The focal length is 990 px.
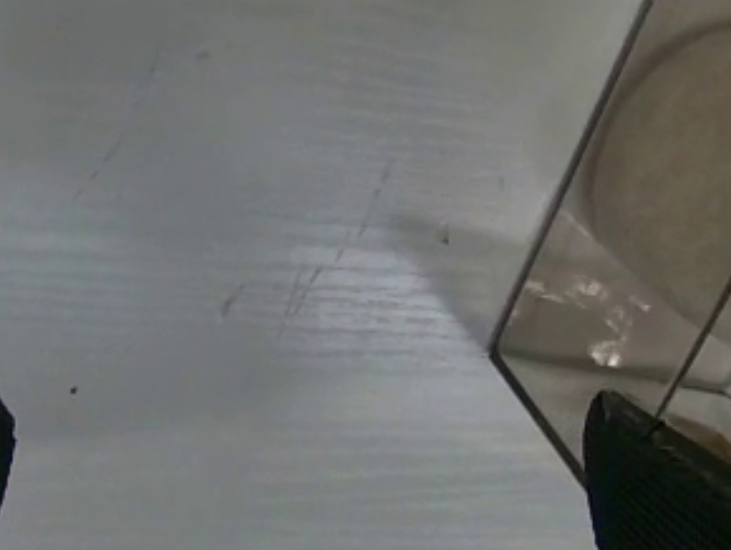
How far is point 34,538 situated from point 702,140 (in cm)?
17.4

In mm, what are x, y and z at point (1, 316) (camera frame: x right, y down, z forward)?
(-74, 8, 198)

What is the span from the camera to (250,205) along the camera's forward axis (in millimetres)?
205

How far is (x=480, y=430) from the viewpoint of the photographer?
253mm

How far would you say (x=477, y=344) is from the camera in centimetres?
24.0

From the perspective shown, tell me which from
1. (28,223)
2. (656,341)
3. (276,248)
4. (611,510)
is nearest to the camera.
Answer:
(611,510)

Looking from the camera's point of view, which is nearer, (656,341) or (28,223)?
(28,223)

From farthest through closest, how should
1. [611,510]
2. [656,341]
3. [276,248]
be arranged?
[656,341] > [276,248] > [611,510]

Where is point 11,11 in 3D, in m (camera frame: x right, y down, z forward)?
(-0.062, -0.046, 0.173)

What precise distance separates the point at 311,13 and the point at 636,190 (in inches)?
3.49

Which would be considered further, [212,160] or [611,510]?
[212,160]

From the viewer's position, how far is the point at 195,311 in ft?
0.693

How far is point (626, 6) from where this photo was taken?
0.696 ft

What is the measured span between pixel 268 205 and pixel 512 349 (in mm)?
76

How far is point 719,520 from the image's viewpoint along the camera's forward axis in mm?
96

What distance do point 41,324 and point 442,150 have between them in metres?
0.092

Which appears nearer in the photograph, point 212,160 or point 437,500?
point 212,160

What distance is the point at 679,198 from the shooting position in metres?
0.220

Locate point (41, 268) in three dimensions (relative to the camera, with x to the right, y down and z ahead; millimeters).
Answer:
(-65, -1, 196)

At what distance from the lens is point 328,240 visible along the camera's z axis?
0.214m

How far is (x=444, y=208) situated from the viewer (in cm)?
22.0

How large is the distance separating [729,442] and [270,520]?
114mm

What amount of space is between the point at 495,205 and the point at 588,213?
0.025 meters
